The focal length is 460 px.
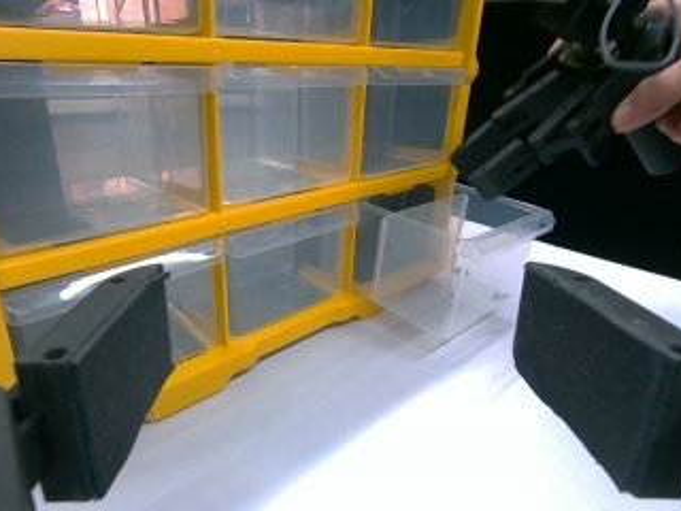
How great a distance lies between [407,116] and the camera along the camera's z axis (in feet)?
1.232

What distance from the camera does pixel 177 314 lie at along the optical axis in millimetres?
277

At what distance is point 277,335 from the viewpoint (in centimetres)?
32.8

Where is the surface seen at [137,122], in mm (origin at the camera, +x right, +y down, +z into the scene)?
(-101, -66, 221)

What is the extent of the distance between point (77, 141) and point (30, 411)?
17.9 centimetres

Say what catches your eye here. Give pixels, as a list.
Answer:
- clear drawer [450, 256]

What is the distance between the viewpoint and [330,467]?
25.1cm

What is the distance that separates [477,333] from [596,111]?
0.626 ft

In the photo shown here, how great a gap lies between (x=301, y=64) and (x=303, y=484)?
237 mm

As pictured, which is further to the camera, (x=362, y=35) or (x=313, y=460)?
(x=362, y=35)

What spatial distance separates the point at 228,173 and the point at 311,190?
0.069 m

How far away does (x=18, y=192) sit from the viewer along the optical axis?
192 mm

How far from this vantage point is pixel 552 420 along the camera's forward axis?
302mm

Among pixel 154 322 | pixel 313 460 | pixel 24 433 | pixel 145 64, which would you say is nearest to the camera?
pixel 24 433

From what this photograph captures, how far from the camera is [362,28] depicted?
1.009 feet

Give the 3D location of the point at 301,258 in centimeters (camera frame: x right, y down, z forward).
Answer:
(-3.0, 0.2, 34.0)

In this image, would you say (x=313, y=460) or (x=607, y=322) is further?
(x=313, y=460)

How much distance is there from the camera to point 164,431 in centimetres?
26.2
